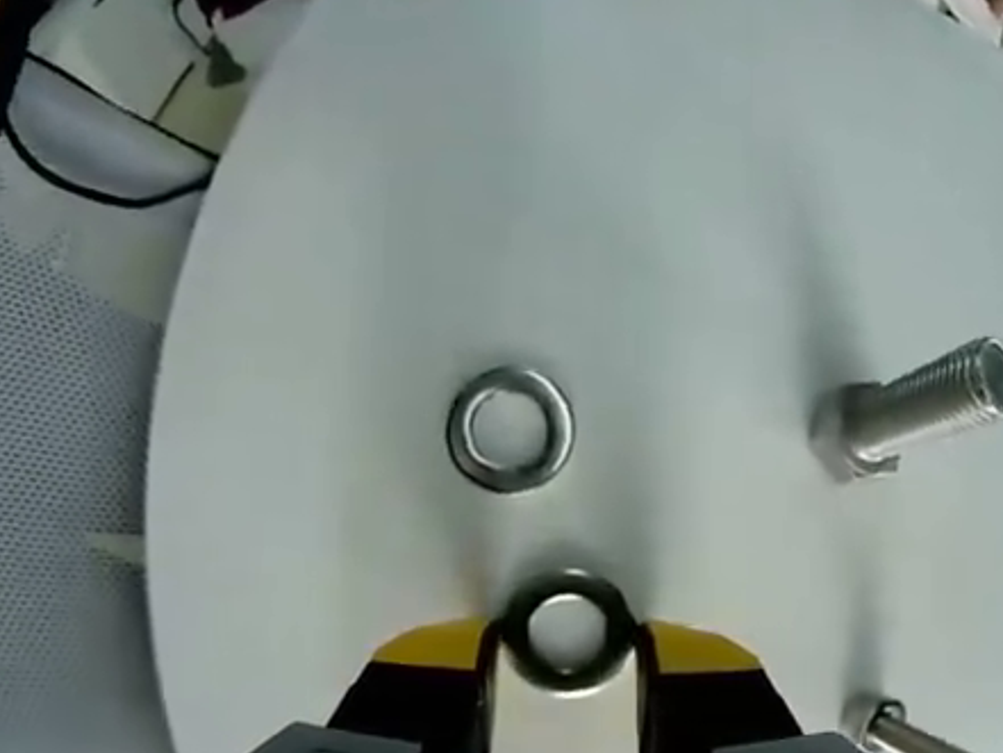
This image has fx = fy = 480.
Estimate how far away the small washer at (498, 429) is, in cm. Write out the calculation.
True size: about 3.6 cm
Edges: (446, 429), (574, 429)
Size in pixels = 574 - 446 = 128 px
Depth = focal length * true size / size in pixels = 480 * 3.6 / 128 = 13.5 cm
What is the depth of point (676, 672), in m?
0.080
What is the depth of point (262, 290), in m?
0.147
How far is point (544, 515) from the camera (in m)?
0.128
